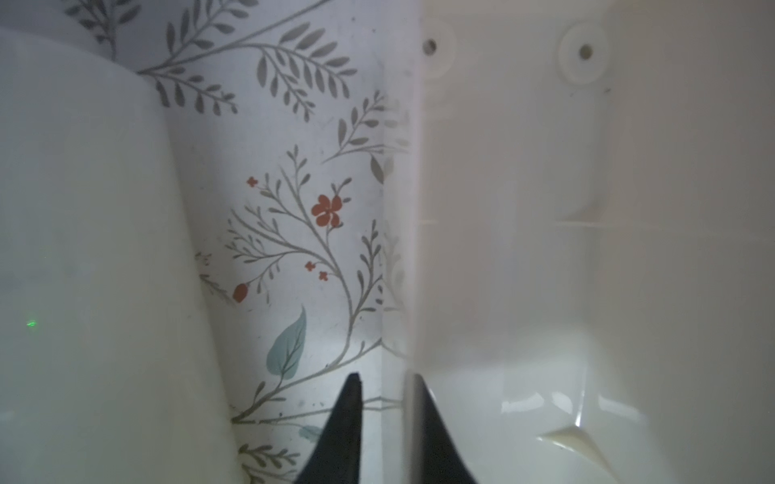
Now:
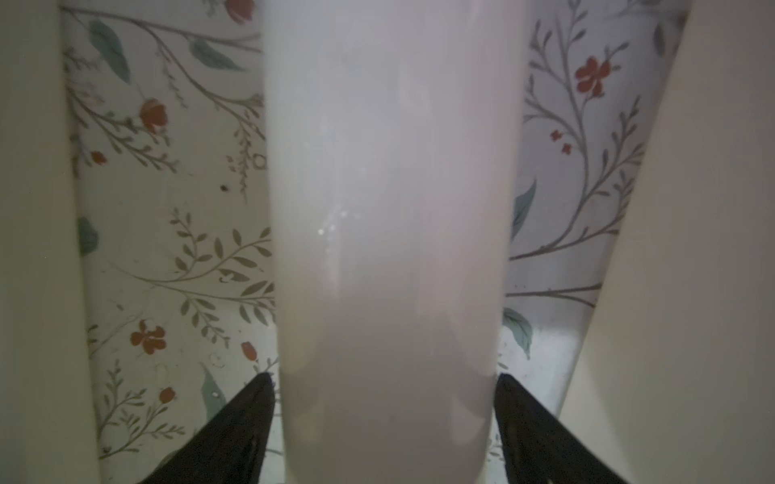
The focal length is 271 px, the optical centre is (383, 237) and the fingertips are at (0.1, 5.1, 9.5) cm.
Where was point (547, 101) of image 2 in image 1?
[294, 238]
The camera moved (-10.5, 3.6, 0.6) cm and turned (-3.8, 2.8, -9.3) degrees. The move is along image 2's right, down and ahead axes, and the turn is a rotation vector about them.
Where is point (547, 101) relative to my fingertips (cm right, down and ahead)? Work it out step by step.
Match in image 1: (294, 238)
Lens distortion: small
With the camera's turn undone = (294, 238) rotated by (3.8, -2.8, 9.3) degrees = (281, 204)
Shift in x = 281 - 547 = -266 px
Pixels from centre = 281 - 383 = -102 px
Depth = (focal length * move right - pixels from centre * move ahead) / shift = (271 * (-10.5) - (-102) * 0.6) / (-266) = (-2845.5 - (-61.2)) / (-266) = -2784.3 / (-266) = 10.5 cm
Right of the camera: about 6.3 cm
Down from the camera: about -4.9 cm
From the fingertips = (right, down, depth) - fingertips = (6.3, -4.9, 10.5) - (0.1, 5.1, 9.5) = (6.2, -10.0, 1.0) cm
Between the fingers? no
